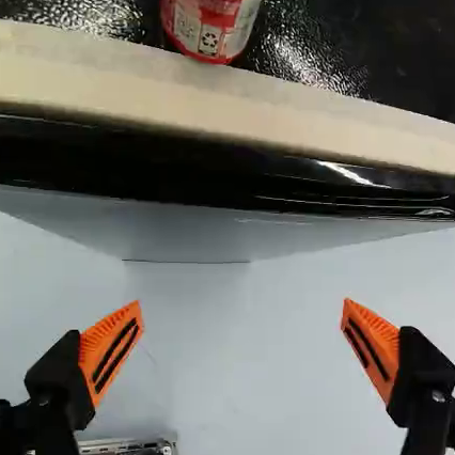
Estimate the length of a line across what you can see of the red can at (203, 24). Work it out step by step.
Physical size ≈ 5.4 cm
Edge pixels: (162, 24), (252, 24)
Size in the image = 252 - 162 = 90 px
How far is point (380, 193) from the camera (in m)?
0.210
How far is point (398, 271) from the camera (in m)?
1.219
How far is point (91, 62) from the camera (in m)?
0.143
